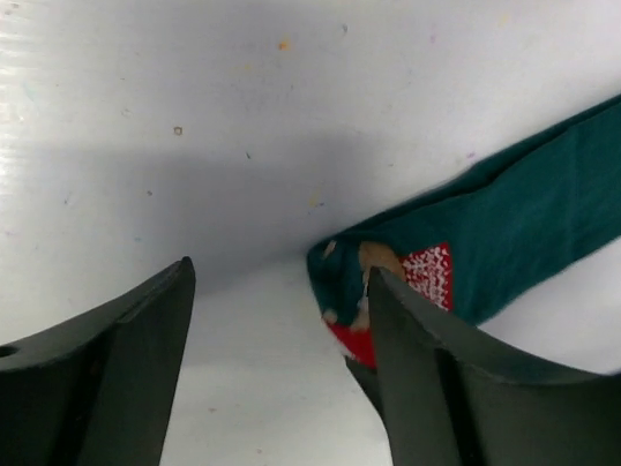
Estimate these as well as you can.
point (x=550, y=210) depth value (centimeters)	22.2
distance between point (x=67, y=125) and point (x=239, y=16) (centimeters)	6.1
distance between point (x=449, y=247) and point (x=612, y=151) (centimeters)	10.4
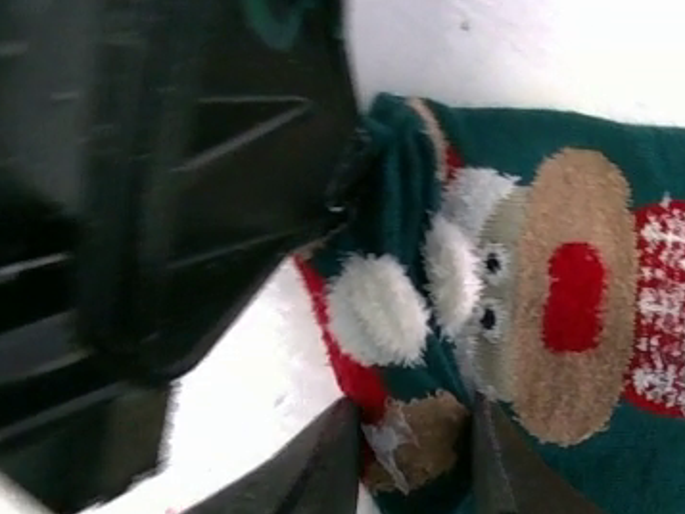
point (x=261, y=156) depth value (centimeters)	10.2
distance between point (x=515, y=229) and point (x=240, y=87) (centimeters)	6.7
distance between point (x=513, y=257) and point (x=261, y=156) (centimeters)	6.0
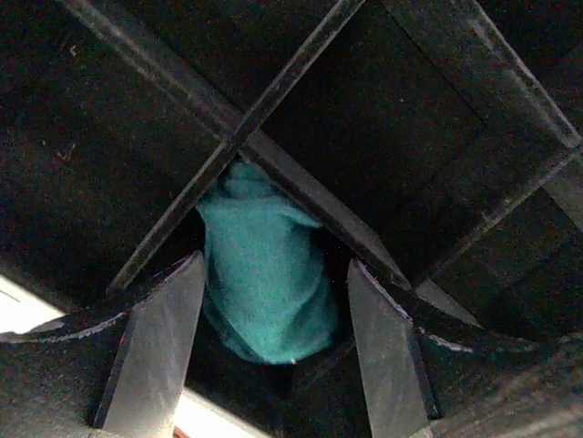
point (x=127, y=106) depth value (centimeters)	16.0
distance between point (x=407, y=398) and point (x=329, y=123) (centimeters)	12.0
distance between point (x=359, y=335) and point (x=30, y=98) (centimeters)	17.4
